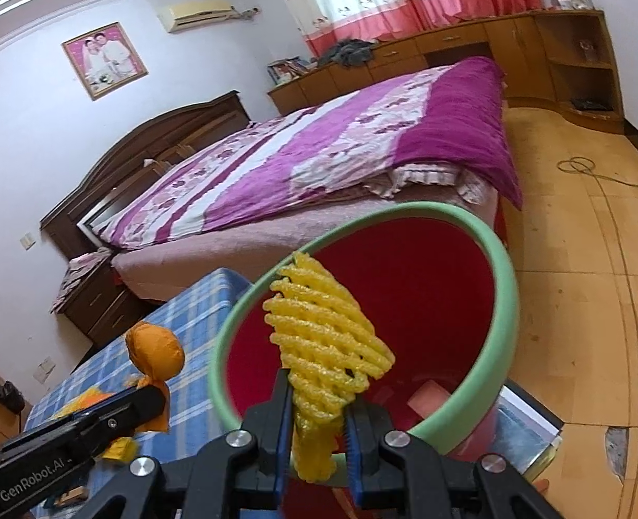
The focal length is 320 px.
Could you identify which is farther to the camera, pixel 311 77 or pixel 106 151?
pixel 311 77

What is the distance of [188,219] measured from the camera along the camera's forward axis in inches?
45.87

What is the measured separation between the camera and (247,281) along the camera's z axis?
0.508 metres

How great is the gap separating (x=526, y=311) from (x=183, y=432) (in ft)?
2.869

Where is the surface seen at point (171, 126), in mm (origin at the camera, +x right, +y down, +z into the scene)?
(-1166, -1103, 2237)

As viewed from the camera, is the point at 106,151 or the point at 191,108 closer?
the point at 106,151

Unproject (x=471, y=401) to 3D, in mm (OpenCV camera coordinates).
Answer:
(78, 69, 136)

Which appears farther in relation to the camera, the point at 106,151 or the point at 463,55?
the point at 463,55

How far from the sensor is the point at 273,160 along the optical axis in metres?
1.222

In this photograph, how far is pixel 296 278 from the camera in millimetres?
119

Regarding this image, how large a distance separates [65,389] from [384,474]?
0.619 metres

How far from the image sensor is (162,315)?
0.443m

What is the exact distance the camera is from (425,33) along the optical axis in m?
2.082

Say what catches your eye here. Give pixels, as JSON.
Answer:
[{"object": "wooden floor", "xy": [627, 259]}, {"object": "yellow foam net", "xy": [322, 339]}]

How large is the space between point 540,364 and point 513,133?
1.688 m

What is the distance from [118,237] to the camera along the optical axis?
5.355 feet

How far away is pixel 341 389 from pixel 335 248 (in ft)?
0.808

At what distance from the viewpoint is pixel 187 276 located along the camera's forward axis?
1114 millimetres
